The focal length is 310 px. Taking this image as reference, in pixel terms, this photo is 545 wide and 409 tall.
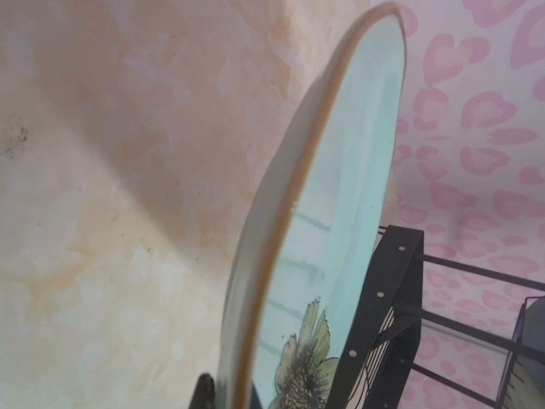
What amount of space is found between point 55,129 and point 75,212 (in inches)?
1.68

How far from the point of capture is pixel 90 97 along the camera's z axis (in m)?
0.156

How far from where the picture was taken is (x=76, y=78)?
5.90 inches

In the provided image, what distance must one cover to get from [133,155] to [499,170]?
0.595 m

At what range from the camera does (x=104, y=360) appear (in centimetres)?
18.0

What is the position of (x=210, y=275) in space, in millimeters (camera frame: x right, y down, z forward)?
(-54, 56, 250)

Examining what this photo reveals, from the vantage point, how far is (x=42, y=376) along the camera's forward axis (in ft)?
0.491

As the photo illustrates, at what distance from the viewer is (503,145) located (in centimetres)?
54.0

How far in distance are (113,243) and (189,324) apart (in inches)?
3.79

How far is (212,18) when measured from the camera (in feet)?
0.730

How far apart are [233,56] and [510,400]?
19.23 inches

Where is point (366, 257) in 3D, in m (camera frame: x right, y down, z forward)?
(0.064, 0.036, 0.231)

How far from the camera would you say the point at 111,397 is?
0.187 metres

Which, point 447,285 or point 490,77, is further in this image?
point 447,285

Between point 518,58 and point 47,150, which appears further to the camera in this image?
point 518,58

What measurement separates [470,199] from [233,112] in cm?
55.3

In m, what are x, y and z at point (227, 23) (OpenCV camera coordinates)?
(-0.036, -0.128, 0.235)

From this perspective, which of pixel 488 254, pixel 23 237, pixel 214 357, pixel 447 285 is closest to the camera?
pixel 23 237

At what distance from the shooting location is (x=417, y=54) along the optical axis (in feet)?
1.626

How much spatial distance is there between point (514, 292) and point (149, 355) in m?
0.818

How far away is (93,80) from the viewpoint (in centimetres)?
15.7

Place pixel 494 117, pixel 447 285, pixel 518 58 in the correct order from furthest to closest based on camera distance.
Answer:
pixel 447 285, pixel 494 117, pixel 518 58

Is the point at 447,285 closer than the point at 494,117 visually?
No
